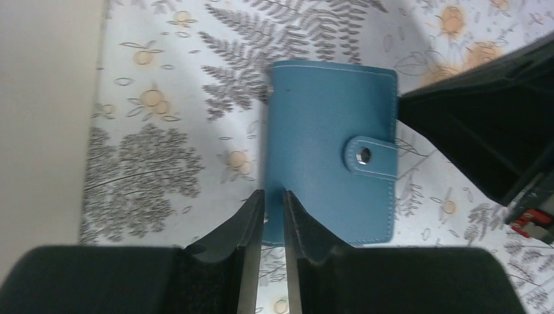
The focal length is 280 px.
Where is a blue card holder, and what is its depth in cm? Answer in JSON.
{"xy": [331, 160], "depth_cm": 15.8}
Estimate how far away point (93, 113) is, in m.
0.153
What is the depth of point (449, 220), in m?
0.194
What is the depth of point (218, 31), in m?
0.170
